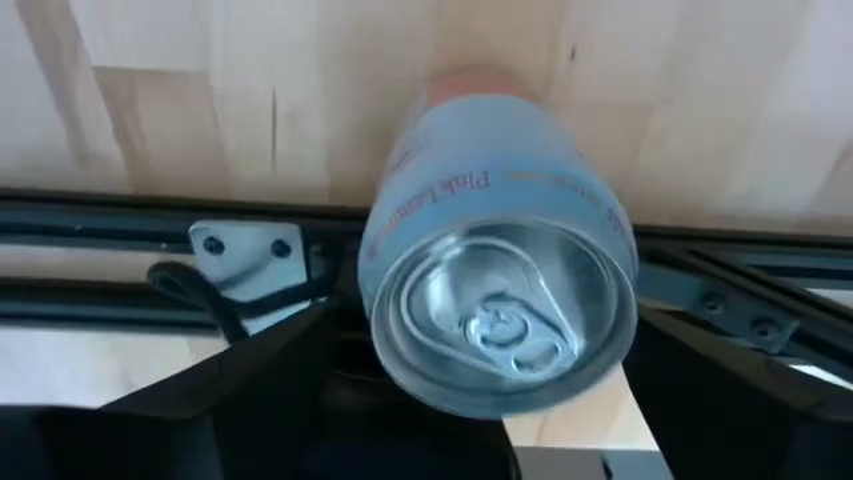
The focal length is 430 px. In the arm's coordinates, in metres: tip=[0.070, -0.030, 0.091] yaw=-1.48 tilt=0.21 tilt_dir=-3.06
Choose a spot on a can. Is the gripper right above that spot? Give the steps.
Can: pixel (499, 248)
Where the gripper would land: (470, 319)
Error right in the image ~ 0.004 m
Error up in the image ~ 0.030 m
Image right, in the arm's axes = (cos(yaw), sin(yaw)) = (cos(-1.48), sin(-1.48)) = (0.091, -0.996)
Image up, in the arm's axes = (-sin(yaw), cos(yaw)) = (0.996, 0.091)
Move = error right * image right + error up * image up = 0.004 * (0.091, -0.996) + 0.030 * (0.996, 0.091) = (0.030, -0.001) m
New position = tip + move = (0.070, -0.030) + (0.030, -0.001) = (0.100, -0.031) m
Distance to move = sqrt(0.030**2 + (-0.001)**2) = 0.030 m
Lined up (within 0.02 m)? 0.030 >= 0.02, so no
